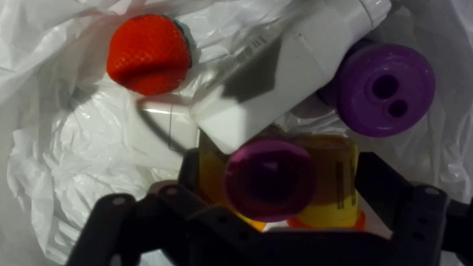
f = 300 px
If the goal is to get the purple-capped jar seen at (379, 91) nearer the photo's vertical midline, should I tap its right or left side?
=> right
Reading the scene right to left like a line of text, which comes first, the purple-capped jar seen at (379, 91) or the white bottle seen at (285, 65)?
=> the purple-capped jar
